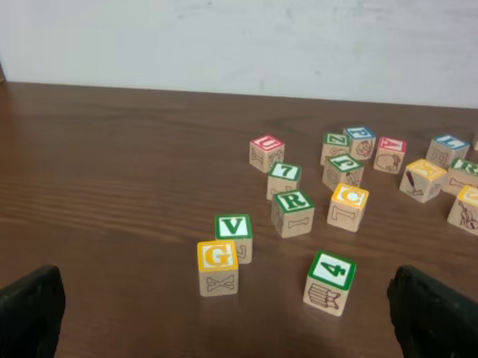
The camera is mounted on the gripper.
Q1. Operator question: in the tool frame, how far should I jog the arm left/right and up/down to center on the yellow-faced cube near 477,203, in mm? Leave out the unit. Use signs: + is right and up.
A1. [+233, -109]

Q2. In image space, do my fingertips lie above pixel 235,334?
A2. yes

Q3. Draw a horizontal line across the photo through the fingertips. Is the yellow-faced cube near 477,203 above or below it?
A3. above

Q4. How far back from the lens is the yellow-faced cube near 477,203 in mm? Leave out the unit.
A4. 328

